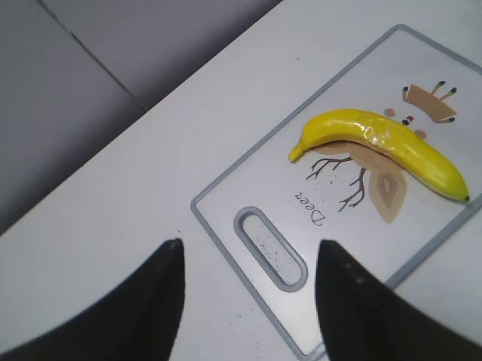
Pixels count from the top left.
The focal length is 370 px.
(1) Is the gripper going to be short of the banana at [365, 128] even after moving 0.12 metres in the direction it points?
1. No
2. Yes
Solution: 2
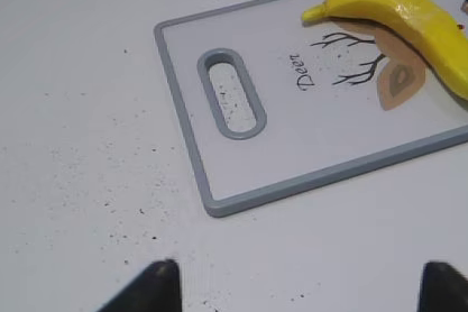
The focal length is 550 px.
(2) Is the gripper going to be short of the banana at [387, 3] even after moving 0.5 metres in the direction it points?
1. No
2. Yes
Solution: 1
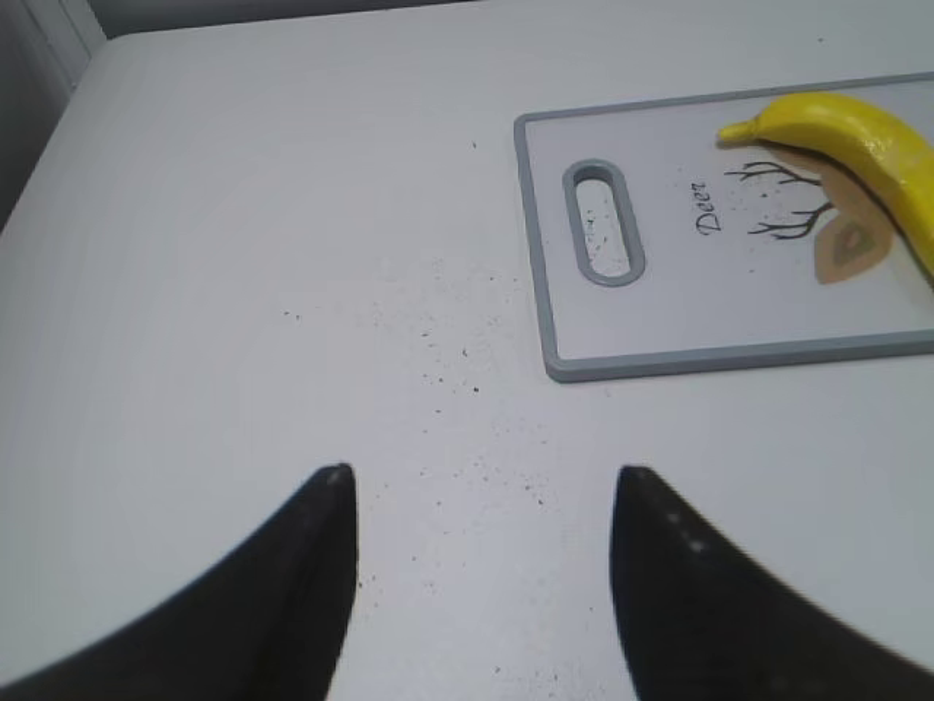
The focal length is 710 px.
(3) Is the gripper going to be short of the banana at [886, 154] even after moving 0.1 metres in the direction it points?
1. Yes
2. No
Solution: 1
